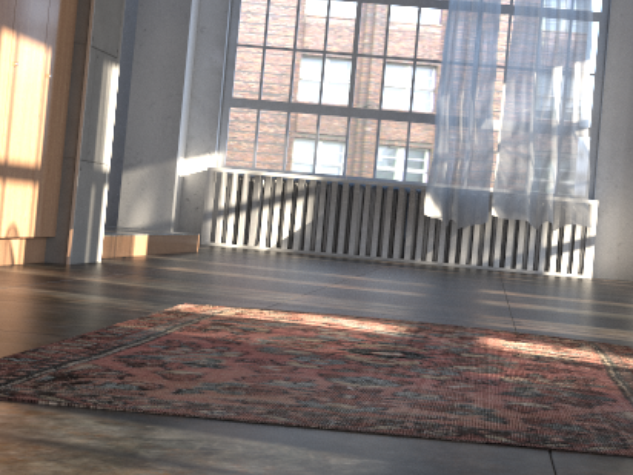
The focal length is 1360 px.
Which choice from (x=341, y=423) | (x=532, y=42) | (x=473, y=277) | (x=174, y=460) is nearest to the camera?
(x=174, y=460)

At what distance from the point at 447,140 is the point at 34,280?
28.7 feet

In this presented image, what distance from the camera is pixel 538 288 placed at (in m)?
10.8

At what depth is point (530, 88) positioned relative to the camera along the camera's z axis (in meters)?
14.8

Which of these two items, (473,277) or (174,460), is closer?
(174,460)

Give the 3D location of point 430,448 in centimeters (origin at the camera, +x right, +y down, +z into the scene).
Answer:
(22, 40, 261)

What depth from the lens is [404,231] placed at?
50.1ft

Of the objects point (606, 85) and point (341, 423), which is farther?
point (606, 85)

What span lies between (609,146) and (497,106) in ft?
4.38

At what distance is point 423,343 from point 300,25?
36.3ft

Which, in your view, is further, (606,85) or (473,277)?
(606,85)

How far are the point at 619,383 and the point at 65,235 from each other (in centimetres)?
512

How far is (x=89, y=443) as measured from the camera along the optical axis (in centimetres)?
240

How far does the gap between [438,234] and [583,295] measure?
4921mm

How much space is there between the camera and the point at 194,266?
9563mm

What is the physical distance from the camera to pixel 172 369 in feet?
11.4

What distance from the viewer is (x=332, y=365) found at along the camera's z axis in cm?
385

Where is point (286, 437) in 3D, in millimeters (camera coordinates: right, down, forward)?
(-54, 378, 2611)

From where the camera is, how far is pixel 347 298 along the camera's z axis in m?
7.23

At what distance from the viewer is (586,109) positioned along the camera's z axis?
14.7 metres

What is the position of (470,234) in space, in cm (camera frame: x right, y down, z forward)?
(170, -3, 1486)

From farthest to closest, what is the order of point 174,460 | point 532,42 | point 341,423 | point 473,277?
point 532,42 > point 473,277 > point 341,423 > point 174,460

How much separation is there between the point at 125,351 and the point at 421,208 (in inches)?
443
